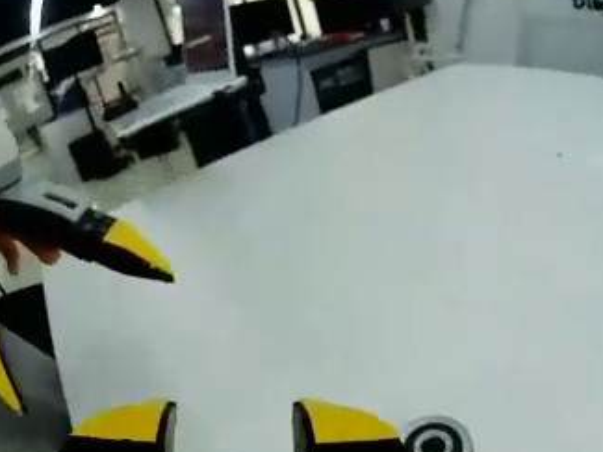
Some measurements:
The depth at pixel (433, 434) is 16.9 cm.
Between pixel (132, 217) and pixel (299, 6), the more distant from the lens is pixel (299, 6).
Measured from the camera, pixel (344, 267) is 33.9 cm away.
The additional distance from the camera to pixel (114, 12), beyond pixel (412, 289), is 377.8 cm.
The actual distance between pixel (307, 251) and pixel (433, 434) is close to 22.7 cm.
From the lens, pixel (307, 251) is about 37.2 cm away.
